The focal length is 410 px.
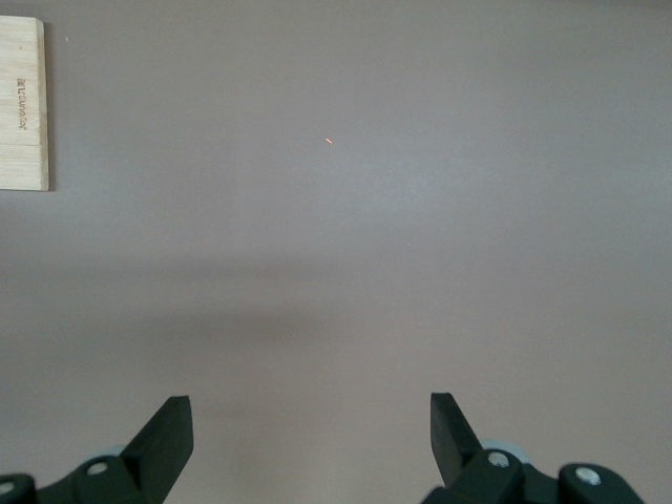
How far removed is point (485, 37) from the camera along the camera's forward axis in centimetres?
58.8

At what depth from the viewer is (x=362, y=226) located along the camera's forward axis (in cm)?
60.7

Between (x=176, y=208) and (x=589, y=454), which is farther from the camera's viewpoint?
(x=589, y=454)

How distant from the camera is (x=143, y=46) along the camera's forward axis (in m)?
0.581

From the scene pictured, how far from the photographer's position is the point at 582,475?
9.6 cm

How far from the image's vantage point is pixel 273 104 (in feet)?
1.938

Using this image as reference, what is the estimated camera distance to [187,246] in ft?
1.985

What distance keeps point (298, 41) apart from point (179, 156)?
0.242 metres

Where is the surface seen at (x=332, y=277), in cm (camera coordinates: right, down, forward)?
(-0.9, 3.6, 61.2)

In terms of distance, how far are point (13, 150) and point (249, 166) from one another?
33.3 centimetres

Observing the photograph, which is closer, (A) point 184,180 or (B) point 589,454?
(A) point 184,180

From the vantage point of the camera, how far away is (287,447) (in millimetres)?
631

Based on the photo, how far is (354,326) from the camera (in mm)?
618

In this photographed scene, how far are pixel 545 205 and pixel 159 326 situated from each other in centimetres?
61.2

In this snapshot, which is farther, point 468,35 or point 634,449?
point 634,449

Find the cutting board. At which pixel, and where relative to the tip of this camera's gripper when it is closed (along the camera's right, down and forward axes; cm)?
(21, 106), offset (-43.5, -26.7, 40.3)

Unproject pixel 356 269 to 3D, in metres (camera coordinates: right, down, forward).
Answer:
(0.027, 0.023, 0.612)

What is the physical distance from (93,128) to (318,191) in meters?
0.341
